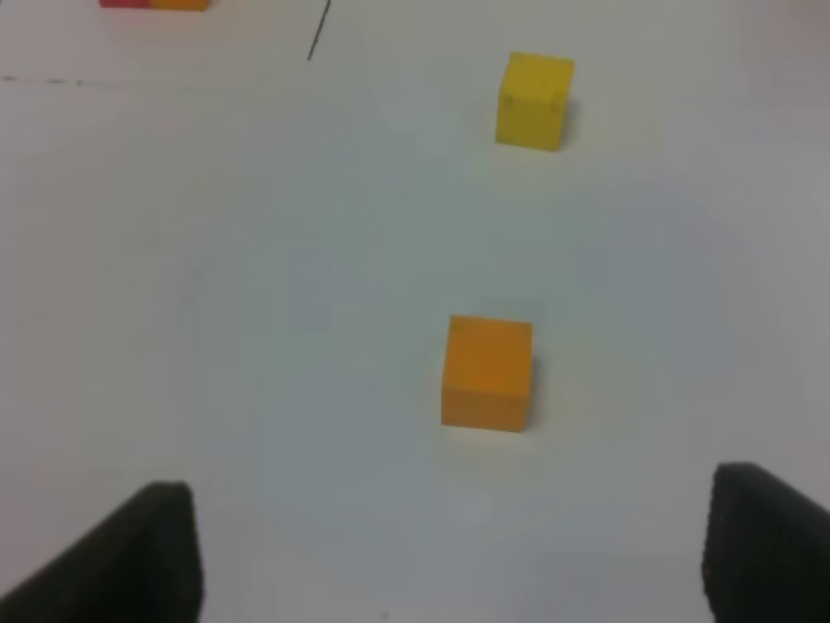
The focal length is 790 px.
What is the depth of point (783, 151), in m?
0.50
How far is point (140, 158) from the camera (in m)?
0.50
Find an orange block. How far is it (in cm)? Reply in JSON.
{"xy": [485, 386], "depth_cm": 35.3}
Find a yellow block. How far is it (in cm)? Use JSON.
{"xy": [537, 81], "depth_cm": 47.6}
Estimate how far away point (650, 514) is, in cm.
36.1
